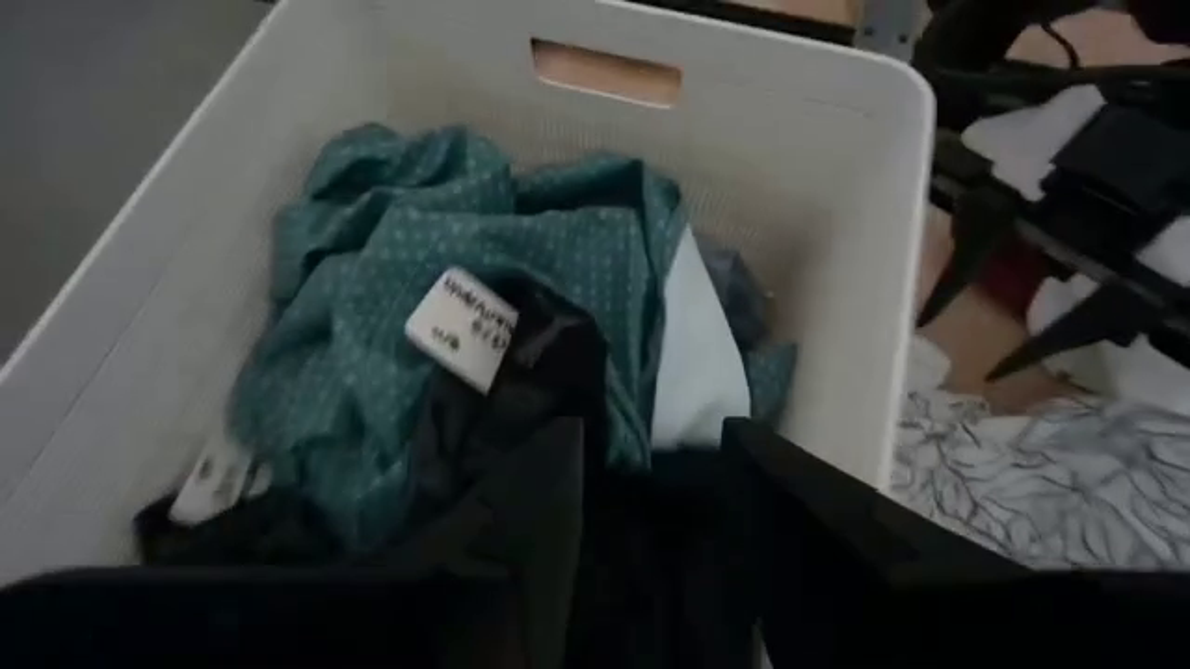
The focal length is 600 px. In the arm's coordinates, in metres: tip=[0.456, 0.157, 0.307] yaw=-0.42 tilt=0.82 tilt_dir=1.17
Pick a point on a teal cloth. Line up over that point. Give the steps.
Teal cloth: at (372, 279)
Going straight down, the gripper lands at: (634, 555)
Error right in the image ≈ -0.114 m
Error up in the image ≈ 0.112 m
Image right, in the arm's axes = (cos(yaw), sin(yaw)) = (cos(-0.42), sin(-0.42)) = (0.913, -0.408)
Image up, in the arm's axes = (-sin(yaw), cos(yaw)) = (0.408, 0.913)
Move = error right * image right + error up * image up = -0.114 * (0.913, -0.408) + 0.112 * (0.408, 0.913) = (-0.058, 0.149) m
Goal = tip + move = (0.456, 0.157) + (-0.058, 0.149) = (0.398, 0.306) m
Distance to move = sqrt((-0.058)^2 + 0.149^2) = 0.160 m
Lined up already (within 0.02 m)? 0.160 >= 0.02, so no
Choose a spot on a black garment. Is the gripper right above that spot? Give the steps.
Black garment: at (558, 380)
Going straight down, the gripper lands at: (634, 555)
Error right in the image ≈ -0.031 m
Error up in the image ≈ 0.066 m
Image right, in the arm's axes = (cos(yaw), sin(yaw)) = (cos(-0.42), sin(-0.42)) = (0.913, -0.408)
Image up, in the arm's axes = (-sin(yaw), cos(yaw)) = (0.408, 0.913)
Move = error right * image right + error up * image up = -0.031 * (0.913, -0.408) + 0.066 * (0.408, 0.913) = (-0.001, 0.073) m
Goal = tip + move = (0.456, 0.157) + (-0.001, 0.073) = (0.455, 0.230) m
Distance to move = sqrt((-0.001)^2 + 0.073^2) = 0.073 m
Lined up (within 0.02 m)? 0.073 >= 0.02, so no
